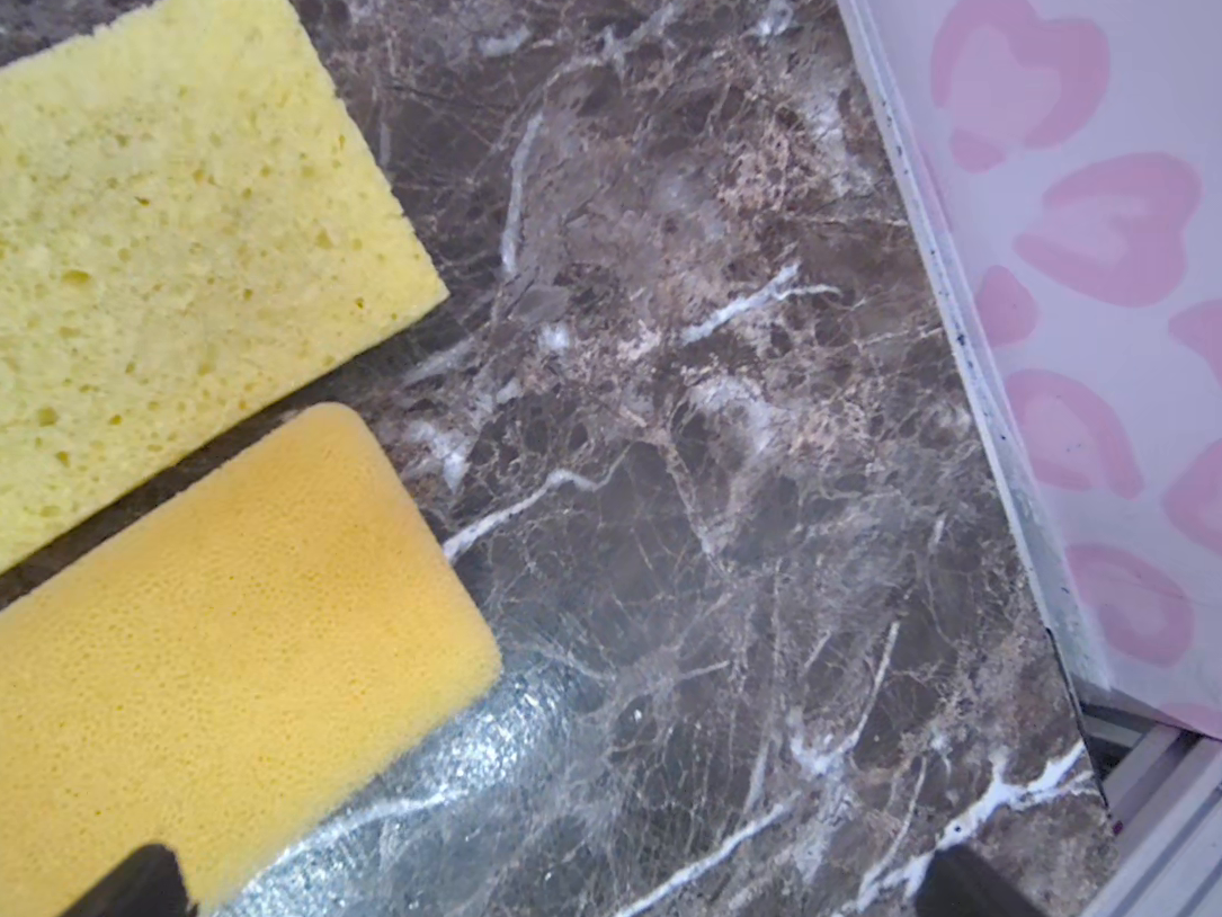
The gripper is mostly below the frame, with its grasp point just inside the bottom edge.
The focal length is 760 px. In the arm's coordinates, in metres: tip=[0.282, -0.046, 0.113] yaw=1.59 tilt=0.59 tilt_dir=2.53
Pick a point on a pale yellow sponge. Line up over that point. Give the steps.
Pale yellow sponge: pixel (36, 281)
Where the gripper would land: (425, 706)
Error right in the image ≈ -0.076 m
Error up in the image ≈ 0.082 m
Image right, in the arm's axes = (cos(yaw), sin(yaw)) = (cos(1.59), sin(1.59)) = (-0.019, 1.000)
Image up, in the arm's axes = (-sin(yaw), cos(yaw)) = (-1.000, -0.019)
Move = error right × image right + error up × image up = -0.076 × (-0.019, 1.000) + 0.082 × (-1.000, -0.019) = (-0.081, -0.078) m
New position = tip + move = (0.282, -0.046) + (-0.081, -0.078) = (0.201, -0.124) m
Distance to move = √((-0.081)² + (-0.078)²) = 0.112 m
Lined up before the move (within 0.02 m)? 0.112 ≥ 0.02, so no
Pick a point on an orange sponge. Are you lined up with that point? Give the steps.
Orange sponge: pixel (166, 669)
Where the gripper would land: (425, 706)
Error right in the image ≈ -0.051 m
Error up in the image ≈ 0.011 m
Image right, in the arm's axes = (cos(yaw), sin(yaw)) = (cos(1.59), sin(1.59)) = (-0.019, 1.000)
Image up, in the arm's axes = (-sin(yaw), cos(yaw)) = (-1.000, -0.019)
Move = error right × image right + error up × image up = -0.051 × (-0.019, 1.000) + 0.011 × (-1.000, -0.019) = (-0.010, -0.051) m
New position = tip + move = (0.282, -0.046) + (-0.010, -0.051) = (0.272, -0.097) m
Distance to move = √((-0.010)² + (-0.051)²) = 0.052 m
Lined up (within 0.02 m)? 0.052 ≥ 0.02, so no
